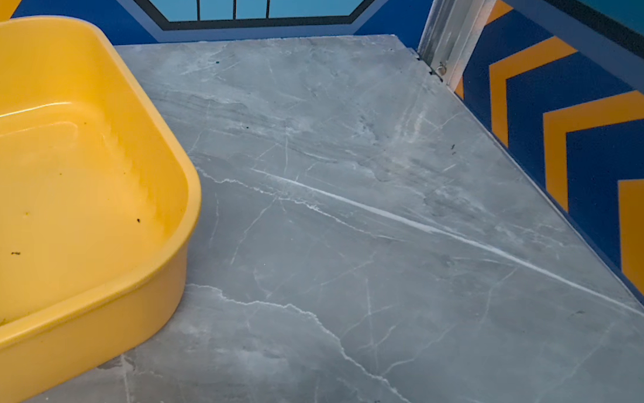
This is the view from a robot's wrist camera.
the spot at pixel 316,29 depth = 18 inches.
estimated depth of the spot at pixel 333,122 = 13 inches.
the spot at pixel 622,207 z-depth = 14 inches.
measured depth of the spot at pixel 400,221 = 11 inches.
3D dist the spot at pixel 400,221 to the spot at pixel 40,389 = 9 inches.
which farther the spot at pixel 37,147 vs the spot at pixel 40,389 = The spot at pixel 37,147.
